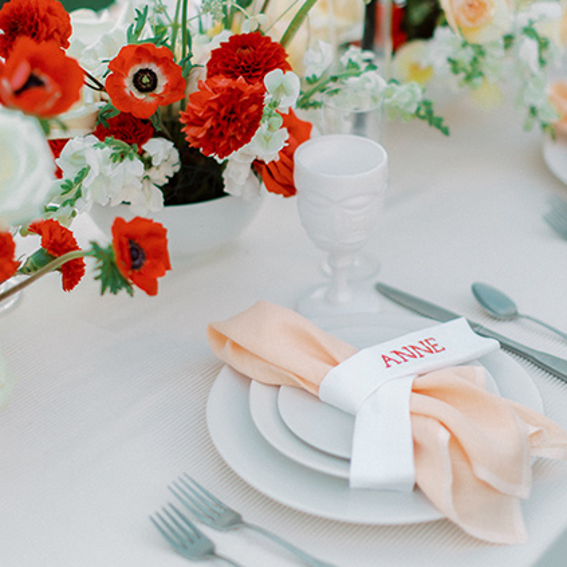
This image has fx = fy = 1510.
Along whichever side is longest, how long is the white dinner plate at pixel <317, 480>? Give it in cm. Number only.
24.7
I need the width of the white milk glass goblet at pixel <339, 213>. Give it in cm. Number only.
7.3
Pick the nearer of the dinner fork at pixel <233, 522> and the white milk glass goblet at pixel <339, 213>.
dinner fork
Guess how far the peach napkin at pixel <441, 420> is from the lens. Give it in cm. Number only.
117.1
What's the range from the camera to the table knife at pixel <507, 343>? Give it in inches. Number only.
52.4
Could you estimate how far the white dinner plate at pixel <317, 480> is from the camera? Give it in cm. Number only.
115.8
